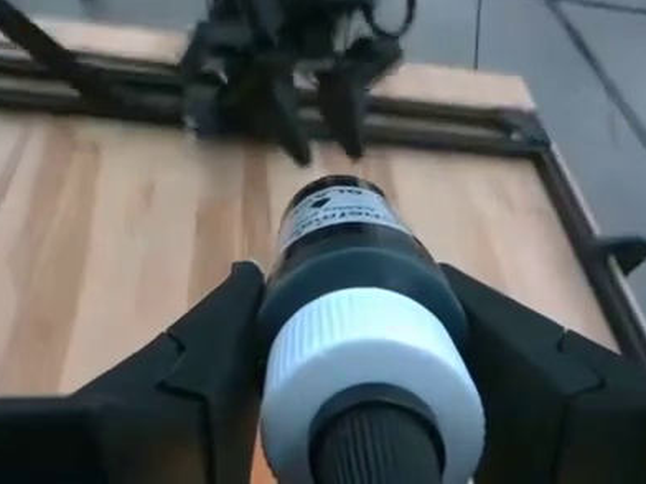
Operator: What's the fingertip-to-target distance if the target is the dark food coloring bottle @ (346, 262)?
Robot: That's about 2.9 cm.
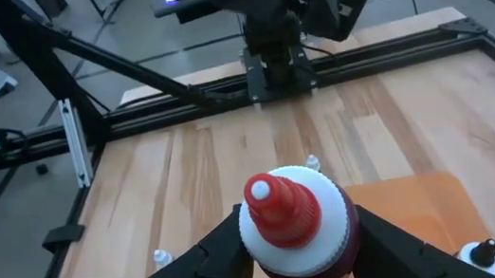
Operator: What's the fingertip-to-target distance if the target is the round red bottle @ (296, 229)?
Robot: That's about 3.2 cm.
